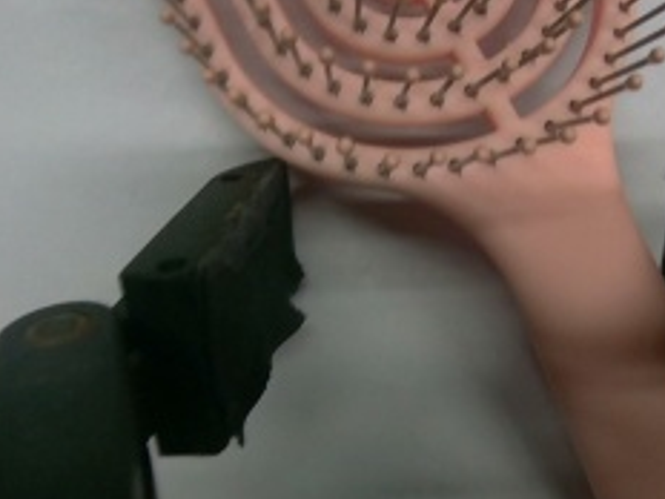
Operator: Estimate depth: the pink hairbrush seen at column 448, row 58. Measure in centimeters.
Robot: ~9.2 centimeters.
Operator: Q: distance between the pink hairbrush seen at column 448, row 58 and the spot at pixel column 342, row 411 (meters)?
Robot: ~0.061 meters.
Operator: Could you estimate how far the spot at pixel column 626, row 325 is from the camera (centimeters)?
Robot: ~8.3 centimeters.
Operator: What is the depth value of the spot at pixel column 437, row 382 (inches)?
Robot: ~4.3 inches.
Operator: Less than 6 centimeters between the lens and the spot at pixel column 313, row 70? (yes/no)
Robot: No.
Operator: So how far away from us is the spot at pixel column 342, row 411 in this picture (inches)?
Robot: ~4.3 inches.
